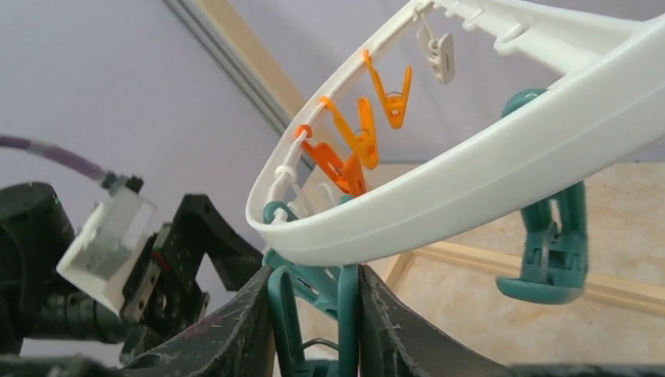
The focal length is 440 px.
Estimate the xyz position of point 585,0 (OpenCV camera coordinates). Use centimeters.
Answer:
(27.8, -20.5, 49.2)

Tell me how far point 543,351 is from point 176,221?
1.436ft

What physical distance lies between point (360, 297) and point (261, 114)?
2.963 ft

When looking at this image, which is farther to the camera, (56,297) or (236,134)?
(236,134)

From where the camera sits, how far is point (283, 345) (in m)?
0.118

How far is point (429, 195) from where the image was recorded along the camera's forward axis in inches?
4.71

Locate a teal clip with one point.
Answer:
(317, 364)

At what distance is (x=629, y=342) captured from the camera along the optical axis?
18.16 inches

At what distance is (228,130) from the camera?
93.4 centimetres

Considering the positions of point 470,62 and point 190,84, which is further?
point 190,84

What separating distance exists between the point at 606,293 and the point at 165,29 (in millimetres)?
822

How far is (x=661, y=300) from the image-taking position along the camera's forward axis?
443mm

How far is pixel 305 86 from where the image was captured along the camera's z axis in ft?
2.869

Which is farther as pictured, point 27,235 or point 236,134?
point 236,134

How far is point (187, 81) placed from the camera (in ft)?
2.843

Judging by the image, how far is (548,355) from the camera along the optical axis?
499mm

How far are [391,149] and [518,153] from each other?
790 millimetres

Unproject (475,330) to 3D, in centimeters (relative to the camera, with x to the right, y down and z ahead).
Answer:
(18.7, 18.5, 56.6)
